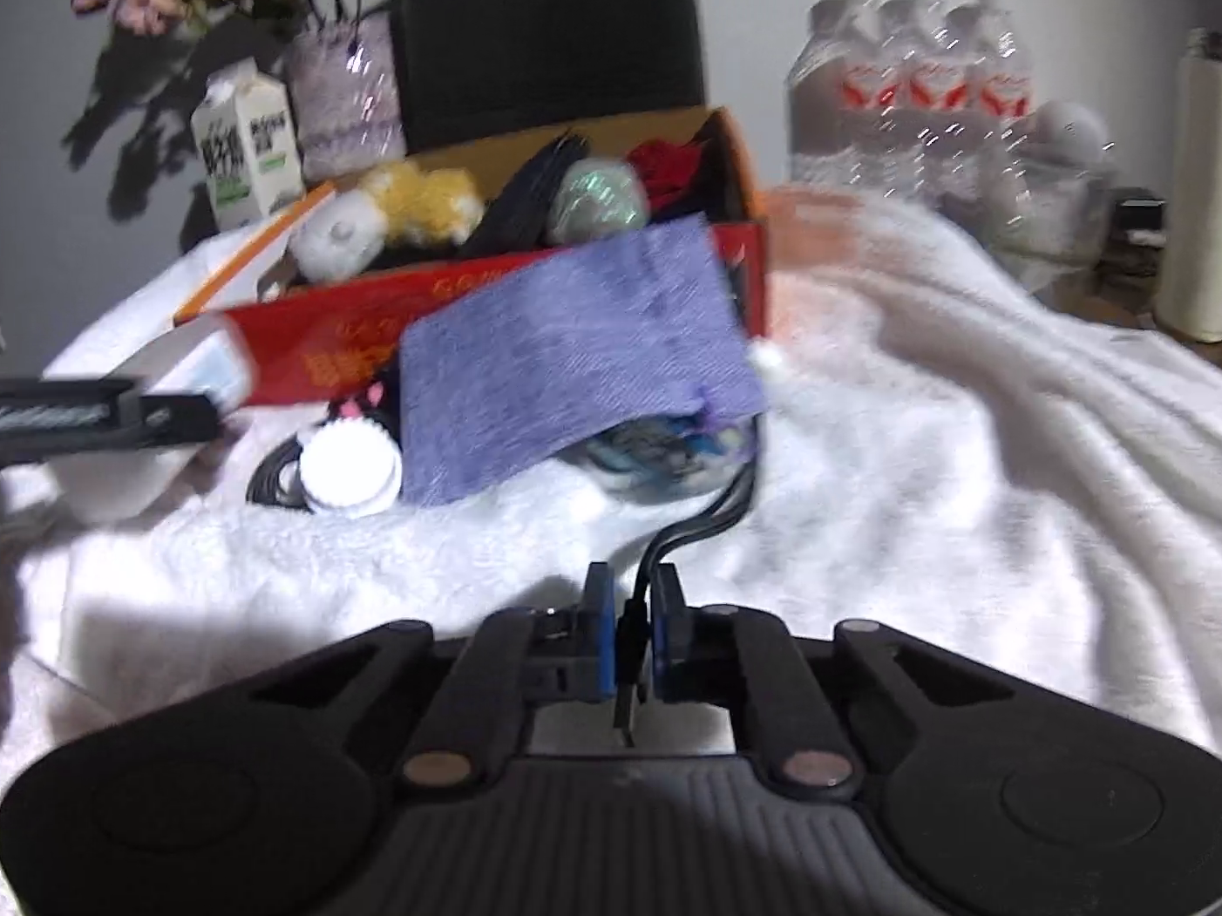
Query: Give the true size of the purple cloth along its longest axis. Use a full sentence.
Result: The actual length of the purple cloth is close to 13.8 centimeters.
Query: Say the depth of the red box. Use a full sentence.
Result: The distance between the lens and the red box is 30.7 centimeters.
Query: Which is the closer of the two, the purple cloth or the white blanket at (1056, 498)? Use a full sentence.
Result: Looking at the purple cloth and the white blanket, the camera sits closer to the white blanket.
